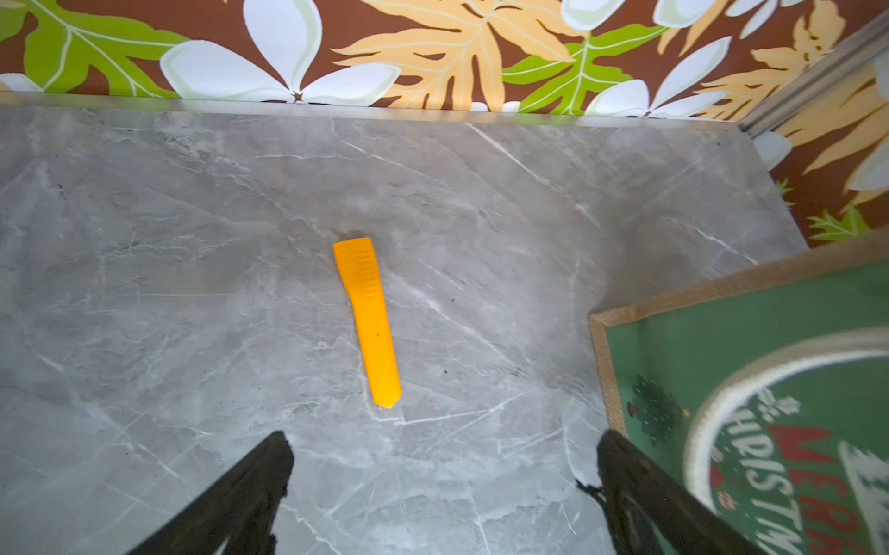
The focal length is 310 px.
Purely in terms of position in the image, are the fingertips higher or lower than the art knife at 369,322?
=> The fingertips are lower in the image.
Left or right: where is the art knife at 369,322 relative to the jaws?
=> The art knife at 369,322? left.
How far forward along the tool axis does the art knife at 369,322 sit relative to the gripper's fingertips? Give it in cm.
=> I'd say 15.5 cm.
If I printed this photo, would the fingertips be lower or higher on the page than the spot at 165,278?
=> The fingertips are lower in the photo.
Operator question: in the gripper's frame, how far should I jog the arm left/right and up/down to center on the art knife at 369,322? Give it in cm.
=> You'd move 6.2 cm to the left and 6.5 cm down.
